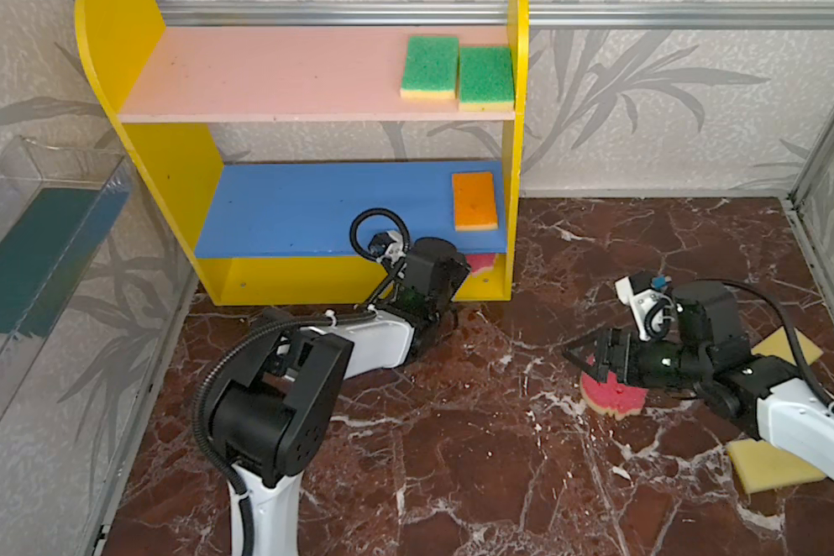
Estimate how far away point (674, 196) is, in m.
1.239
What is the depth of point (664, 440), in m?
0.923
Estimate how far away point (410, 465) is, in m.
0.896
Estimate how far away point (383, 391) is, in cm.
96.8
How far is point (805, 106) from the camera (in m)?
1.128
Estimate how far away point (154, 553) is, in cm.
81.7
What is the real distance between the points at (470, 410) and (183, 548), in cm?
42.8
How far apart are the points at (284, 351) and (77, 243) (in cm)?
28.7
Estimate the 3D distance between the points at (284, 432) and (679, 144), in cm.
94.9
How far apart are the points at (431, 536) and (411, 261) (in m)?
0.374
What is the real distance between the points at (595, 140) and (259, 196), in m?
0.622
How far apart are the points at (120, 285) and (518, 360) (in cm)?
64.8
